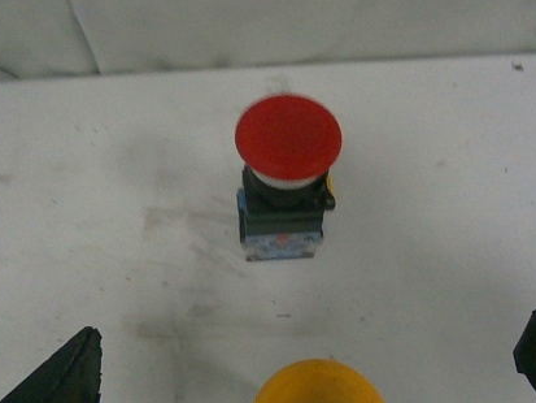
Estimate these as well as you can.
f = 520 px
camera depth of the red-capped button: 0.182m
